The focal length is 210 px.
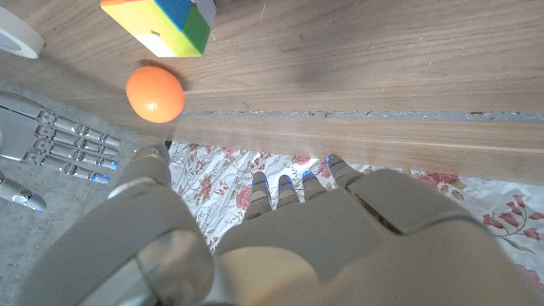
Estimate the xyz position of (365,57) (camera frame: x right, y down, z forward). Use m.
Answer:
(0.087, -0.081, 0.195)

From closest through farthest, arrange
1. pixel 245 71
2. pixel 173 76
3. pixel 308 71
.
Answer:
pixel 308 71 < pixel 245 71 < pixel 173 76

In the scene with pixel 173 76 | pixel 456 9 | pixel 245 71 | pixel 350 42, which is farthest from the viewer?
pixel 173 76

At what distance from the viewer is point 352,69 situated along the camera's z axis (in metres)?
0.215

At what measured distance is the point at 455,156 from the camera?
34.2 centimetres

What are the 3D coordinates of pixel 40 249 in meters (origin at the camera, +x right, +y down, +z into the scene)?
(-0.754, 0.290, 0.716)

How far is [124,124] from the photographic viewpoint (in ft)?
2.640

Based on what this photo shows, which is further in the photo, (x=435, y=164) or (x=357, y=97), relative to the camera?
(x=435, y=164)

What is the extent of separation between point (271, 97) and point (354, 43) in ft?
0.497

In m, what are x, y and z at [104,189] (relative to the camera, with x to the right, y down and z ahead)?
(-0.656, 0.132, 0.852)

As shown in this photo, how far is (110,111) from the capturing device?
66.7 cm

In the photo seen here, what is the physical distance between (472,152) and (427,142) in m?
0.067

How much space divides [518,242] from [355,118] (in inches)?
14.27

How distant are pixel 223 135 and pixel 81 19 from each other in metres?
0.379

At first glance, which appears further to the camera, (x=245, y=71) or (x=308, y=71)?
(x=245, y=71)

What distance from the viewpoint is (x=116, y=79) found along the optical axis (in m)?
0.410

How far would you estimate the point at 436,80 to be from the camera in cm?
19.9

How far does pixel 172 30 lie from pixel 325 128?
281 mm

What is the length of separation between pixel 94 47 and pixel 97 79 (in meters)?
0.158

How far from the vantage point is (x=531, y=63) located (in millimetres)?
157

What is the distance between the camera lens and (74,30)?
284mm

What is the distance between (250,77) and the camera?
0.280 meters

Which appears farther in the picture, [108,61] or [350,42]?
[108,61]
